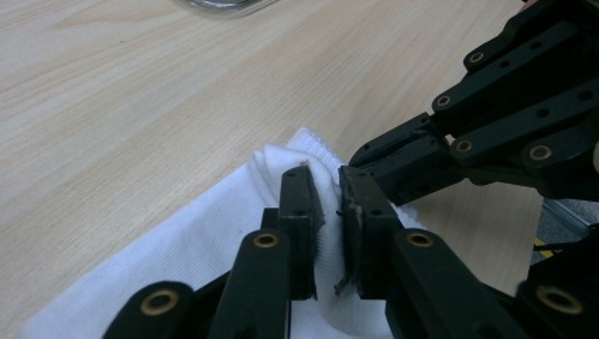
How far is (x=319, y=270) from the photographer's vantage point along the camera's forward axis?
0.273ft

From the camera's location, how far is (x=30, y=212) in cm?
10.8

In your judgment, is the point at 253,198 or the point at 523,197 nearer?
the point at 253,198

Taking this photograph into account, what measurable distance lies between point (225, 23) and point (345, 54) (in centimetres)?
7.7

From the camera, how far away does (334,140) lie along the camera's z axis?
16.4 cm

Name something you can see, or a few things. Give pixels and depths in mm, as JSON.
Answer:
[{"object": "sock", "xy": [212, 239], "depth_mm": 112}]

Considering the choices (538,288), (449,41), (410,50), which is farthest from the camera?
(449,41)

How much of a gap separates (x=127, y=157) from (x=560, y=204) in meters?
1.448

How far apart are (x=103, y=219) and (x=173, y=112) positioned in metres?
0.056

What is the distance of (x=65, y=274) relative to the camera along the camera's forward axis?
10.3 centimetres

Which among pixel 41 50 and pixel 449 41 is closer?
pixel 41 50

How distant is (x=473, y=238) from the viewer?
0.161 m

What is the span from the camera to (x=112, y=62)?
14.6 centimetres

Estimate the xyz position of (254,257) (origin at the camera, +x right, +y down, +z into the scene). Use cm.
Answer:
(-0.9, 1.7, 6.0)

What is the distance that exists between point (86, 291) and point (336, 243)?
8.6 cm

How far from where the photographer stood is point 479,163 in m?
0.103

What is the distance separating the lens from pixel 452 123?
0.123 metres

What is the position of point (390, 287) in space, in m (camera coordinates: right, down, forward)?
(0.020, 0.026, 0.067)
